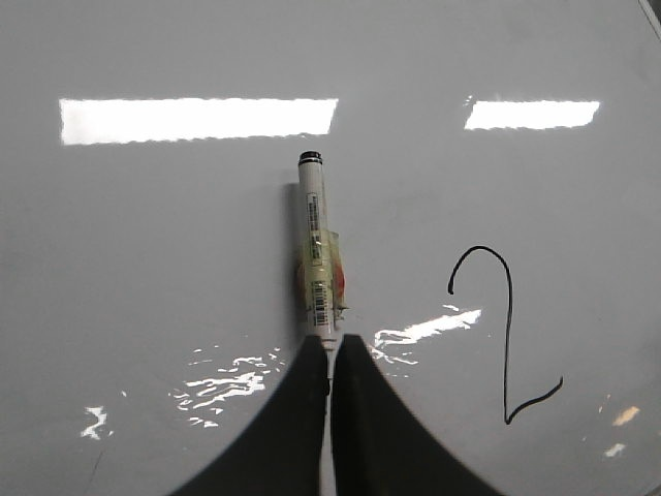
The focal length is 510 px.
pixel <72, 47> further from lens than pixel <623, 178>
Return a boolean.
False
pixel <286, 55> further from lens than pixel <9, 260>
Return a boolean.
True
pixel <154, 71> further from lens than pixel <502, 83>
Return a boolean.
False
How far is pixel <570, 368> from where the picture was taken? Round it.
14 inches
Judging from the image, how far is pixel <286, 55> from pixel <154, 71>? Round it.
4 inches
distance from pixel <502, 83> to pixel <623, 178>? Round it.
6 inches
